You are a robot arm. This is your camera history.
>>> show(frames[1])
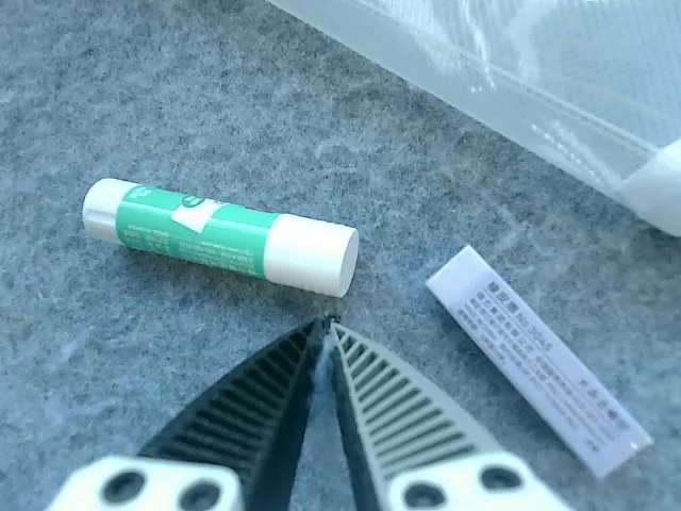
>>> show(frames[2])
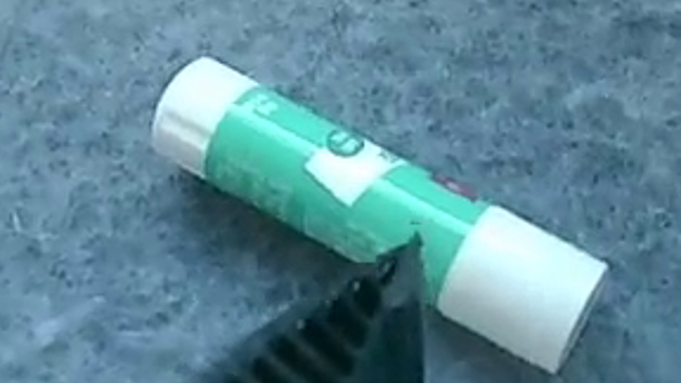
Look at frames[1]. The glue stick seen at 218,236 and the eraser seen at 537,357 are 9 centimeters apart.
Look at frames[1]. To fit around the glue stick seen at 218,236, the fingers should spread 2 centimeters.
